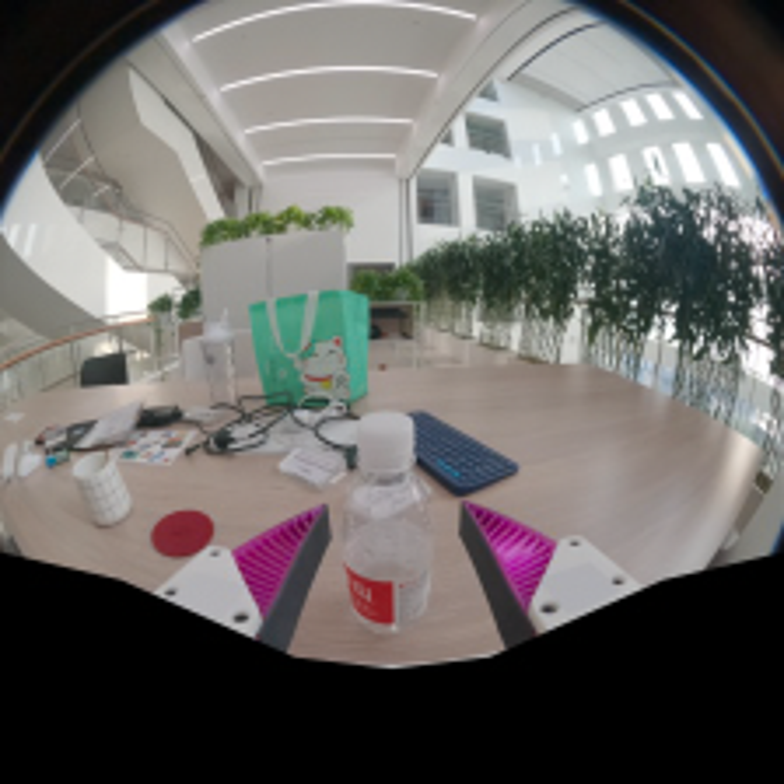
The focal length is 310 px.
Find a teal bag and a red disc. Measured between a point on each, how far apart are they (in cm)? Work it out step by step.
Teal bag: at (313, 341), depth ~ 62.6 cm
Red disc: at (180, 533), depth ~ 25.9 cm
Gap across the image ~ 28.3 cm
Depth gap = 62.6 - 25.9 = 36.7 cm
Total distance = sqrt(gap across the image**2 + depth gap**2) = sqrt(28.3**2 + 36.7**2) = 46.3 cm
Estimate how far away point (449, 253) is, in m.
4.099
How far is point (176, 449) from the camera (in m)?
0.451
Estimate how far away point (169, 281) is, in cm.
447.5
